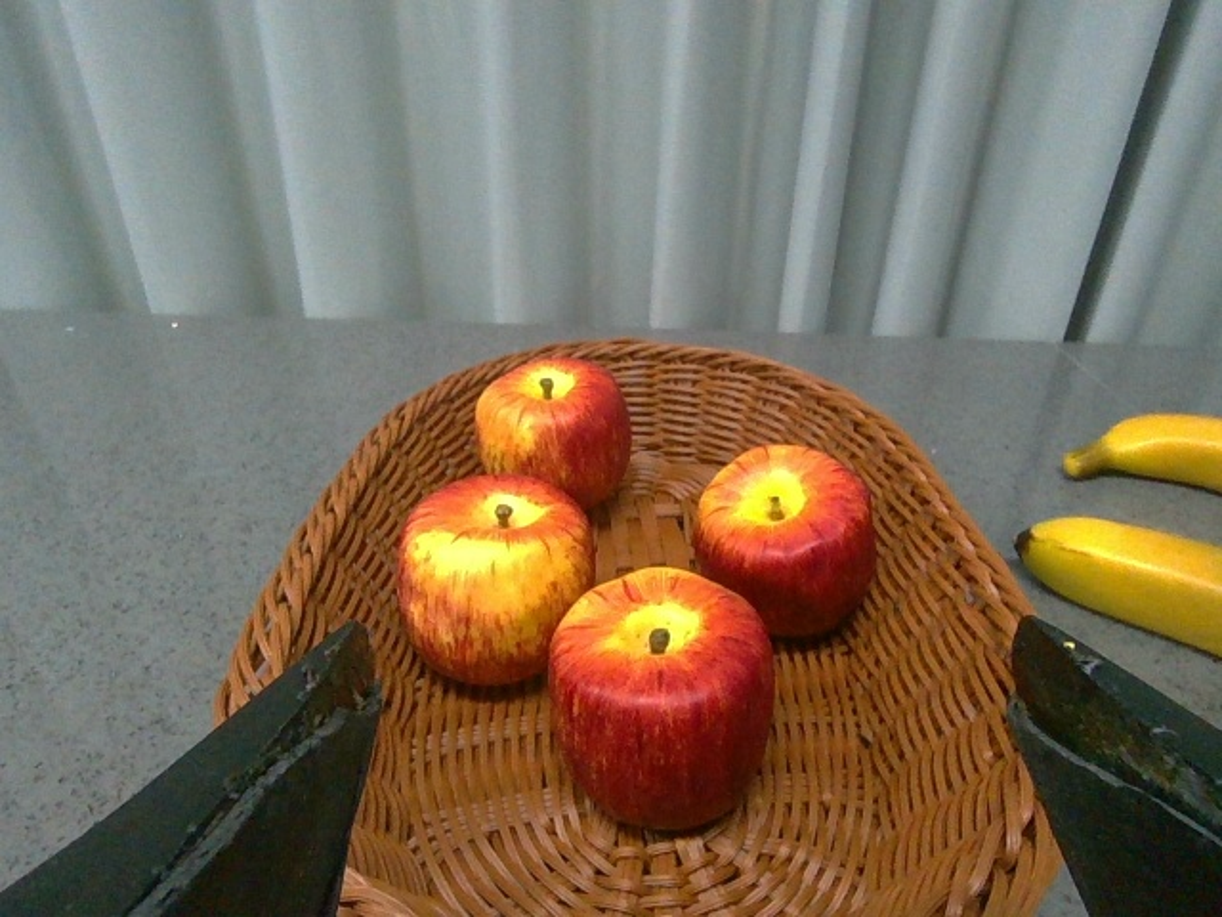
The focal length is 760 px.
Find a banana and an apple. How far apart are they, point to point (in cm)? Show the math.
Banana: pixel (1148, 577), depth ≈ 31.3 cm
Apple: pixel (659, 669), depth ≈ 20.2 cm
Offset across the image ≈ 21.0 cm
Depth offset = 31.3 - 20.2 = 11.1 cm
Distance = √(offset across the image² + depth offset²) = √(21.0² + 11.1²) = 23.8 cm
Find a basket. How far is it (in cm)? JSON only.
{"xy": [892, 803], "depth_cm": 22.7}
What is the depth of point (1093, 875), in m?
0.084
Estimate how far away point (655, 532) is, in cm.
36.3
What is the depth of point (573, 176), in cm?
61.4
